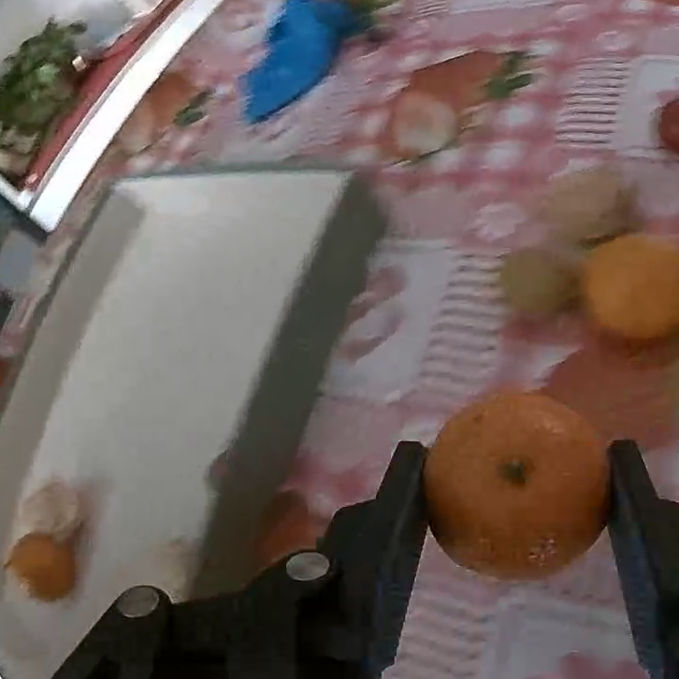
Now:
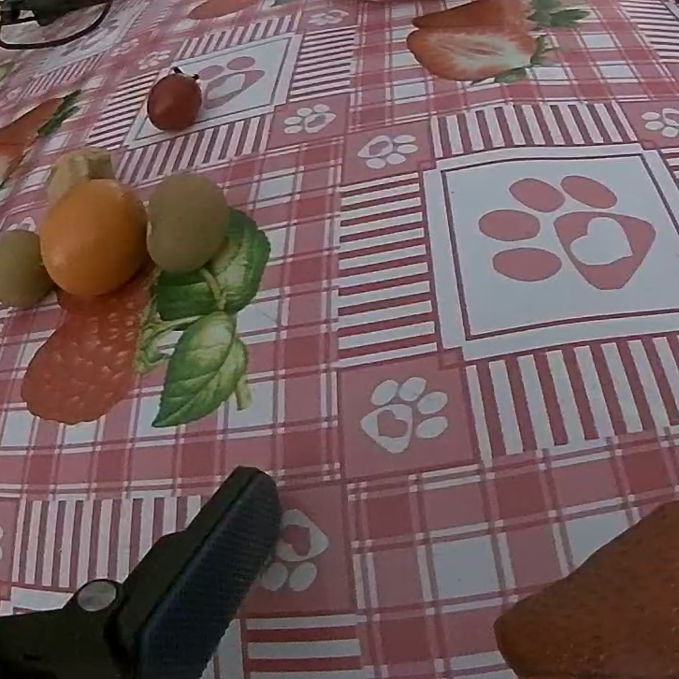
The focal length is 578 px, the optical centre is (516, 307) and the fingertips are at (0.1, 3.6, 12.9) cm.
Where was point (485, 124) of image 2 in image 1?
out of view
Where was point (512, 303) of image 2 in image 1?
out of view
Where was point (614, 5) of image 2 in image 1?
out of view
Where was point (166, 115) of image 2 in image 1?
[678, 141]
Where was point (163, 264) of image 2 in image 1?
out of view
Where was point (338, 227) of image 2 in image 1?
out of view
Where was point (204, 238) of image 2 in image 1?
out of view
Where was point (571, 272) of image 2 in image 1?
out of view
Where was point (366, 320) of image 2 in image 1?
out of view
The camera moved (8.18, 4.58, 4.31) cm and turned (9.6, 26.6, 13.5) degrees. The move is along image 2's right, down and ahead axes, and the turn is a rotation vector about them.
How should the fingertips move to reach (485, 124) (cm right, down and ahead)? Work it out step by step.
In image 1: out of view, so can't triangulate
Depth ≈ 18.7 cm
Right of the camera ≈ -1.0 cm
Down from the camera ≈ -6.1 cm
Offset = (right, down, depth) − fingertips = (-1.0, -6.1, 18.7) − (0.1, 3.6, 12.9) = (-1.1, -9.7, 5.8) cm
Between the fingers? no
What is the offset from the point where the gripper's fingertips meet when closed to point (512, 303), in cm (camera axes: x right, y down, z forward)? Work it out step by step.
In image 1: out of view, so can't triangulate
Depth ≈ 14.2 cm
Right of the camera = (x − centre x) × depth / focal length = (512 − 516) × 14.2 / 578 = -0.1 cm
Down from the camera = (y − centre y) × depth / focal length = (303 − 307) × 14.2 / 578 = -0.1 cm
Offset = (right, down, depth) − fingertips = (-0.1, -0.1, 14.2) − (0.1, 3.6, 12.9) = (-0.2, -3.7, 1.3) cm
Between the fingers? no
